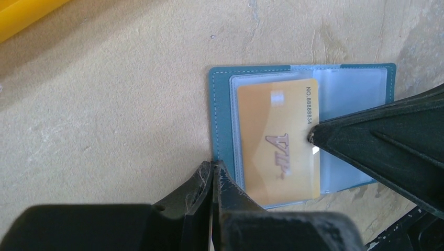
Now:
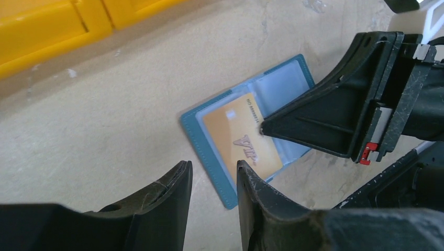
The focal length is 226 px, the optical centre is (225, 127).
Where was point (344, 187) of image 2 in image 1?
[374, 225]
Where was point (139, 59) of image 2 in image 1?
[40, 96]
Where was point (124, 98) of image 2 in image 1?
[27, 160]
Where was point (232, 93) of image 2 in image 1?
moved
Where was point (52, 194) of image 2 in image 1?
out of view
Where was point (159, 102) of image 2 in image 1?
[86, 157]
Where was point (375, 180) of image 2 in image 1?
[419, 209]
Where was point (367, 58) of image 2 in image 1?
out of view
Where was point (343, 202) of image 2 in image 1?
[372, 244]
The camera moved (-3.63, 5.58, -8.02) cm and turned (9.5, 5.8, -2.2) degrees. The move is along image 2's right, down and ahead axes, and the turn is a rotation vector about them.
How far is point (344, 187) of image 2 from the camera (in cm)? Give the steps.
Match in image 1: (374, 225)
Lens distortion: small
With the camera's turn undone = (374, 225) rotated by (-9.5, -5.8, 2.2) degrees = (350, 271)
Parallax in y = 271 − 187 = 84 px
Pixels from centre = 271 − 127 = 144 px
Depth = (focal length × move down − pixels from centre × move ahead) / parallax = (226 × 5.58 − 144 × (-8.02)) / 84 = (1261.08 − (-1154.88)) / 84 = 2415.96 / 84 = 28.8 cm
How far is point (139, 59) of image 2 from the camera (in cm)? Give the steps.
Match in image 1: (40, 96)
Lens distortion: small
With the camera's turn undone = (40, 96) rotated by (-9.5, -5.8, 2.2) degrees = (2, 124)
Parallax in x = 2 − 139 = -137 px
Pixels from centre = 2 − 225 = -223 px
Depth = (focal length × move right − pixels from centre × move ahead) / parallax = (226 × (-3.63) − (-223) × (-8.02)) / (-137) = (-820.38 − 1788.46) / (-137) = -2608.84 / (-137) = 19.0 cm
